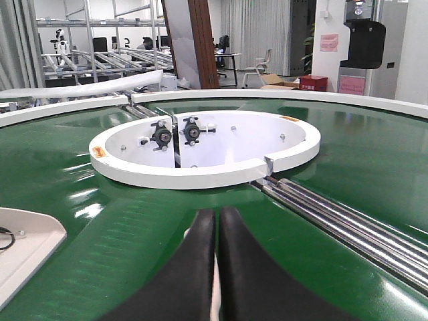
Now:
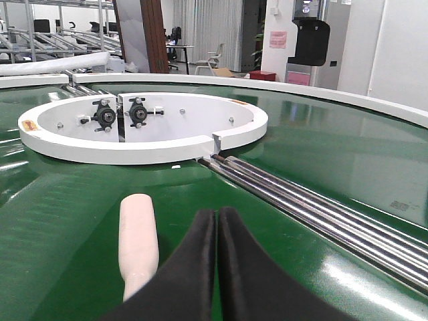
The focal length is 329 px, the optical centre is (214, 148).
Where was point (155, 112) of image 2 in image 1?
[207, 130]
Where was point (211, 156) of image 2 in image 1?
[264, 178]
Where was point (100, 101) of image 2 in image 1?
[158, 123]
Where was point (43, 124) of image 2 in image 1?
[109, 148]
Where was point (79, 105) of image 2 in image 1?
[139, 127]
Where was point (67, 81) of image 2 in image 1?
[126, 102]
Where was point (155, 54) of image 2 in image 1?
[205, 69]
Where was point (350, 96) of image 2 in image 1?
[410, 106]
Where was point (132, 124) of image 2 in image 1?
[186, 142]
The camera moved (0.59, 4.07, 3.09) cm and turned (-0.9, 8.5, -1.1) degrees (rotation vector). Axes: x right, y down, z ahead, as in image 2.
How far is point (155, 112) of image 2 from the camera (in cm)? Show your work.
Match in image 1: (207, 130)
Lens distortion: small
Without the rotation = (207, 130) rotated by (0.9, -8.5, 1.1) degrees = (158, 124)
Shift in y = 124 - 112 = 12 px
Pixels from centre = 124 - 148 = -24 px
Depth = (focal length · move down - pixels from centre · move ahead) / shift = (329 · 4.07 - (-24) · 3.09) / 12 = (1339.03 - (-74.16)) / 12 = 1413.19 / 12 = 117.8 cm
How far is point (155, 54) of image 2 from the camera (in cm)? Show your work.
Match in image 1: (205, 69)
Lens distortion: small
Without the rotation = (205, 69) rotated by (0.9, -8.5, 1.1) degrees = (157, 62)
Shift in y = 62 - 54 = 8 px, too small to triangulate
Estimated depth ≈ 205.6 cm
